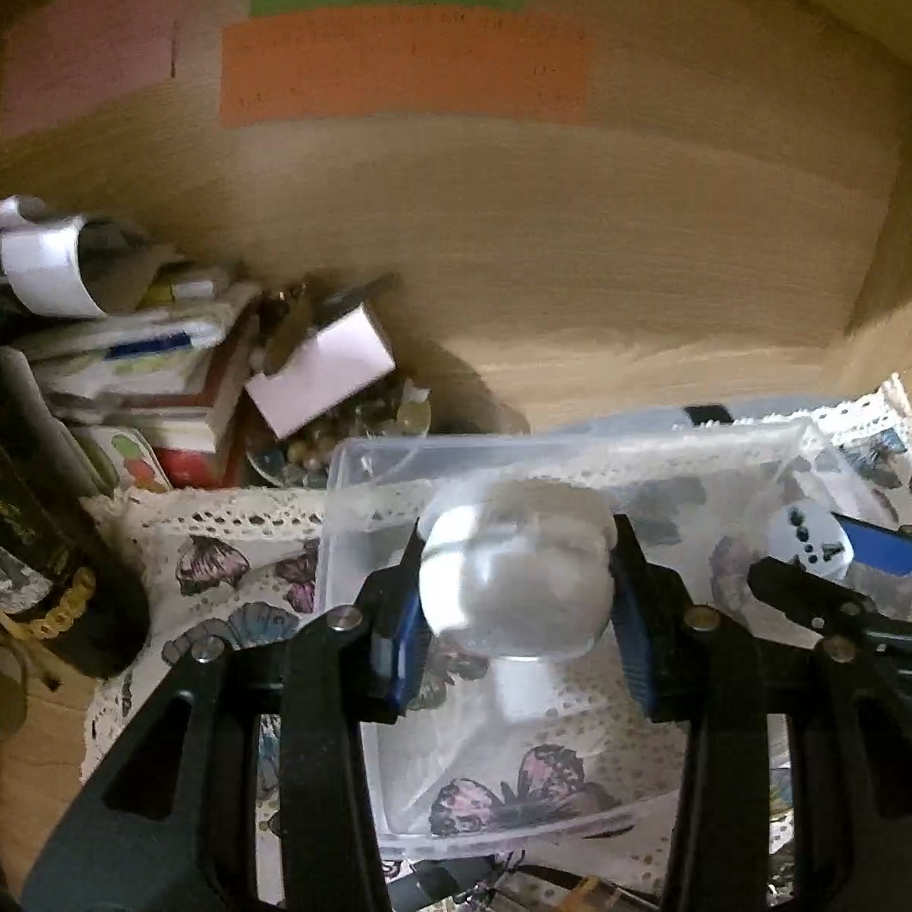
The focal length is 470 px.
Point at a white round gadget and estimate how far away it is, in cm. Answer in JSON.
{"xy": [513, 577], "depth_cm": 8.8}
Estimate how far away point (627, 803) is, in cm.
14.1
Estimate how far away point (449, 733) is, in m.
0.162
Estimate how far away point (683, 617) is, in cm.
7.7
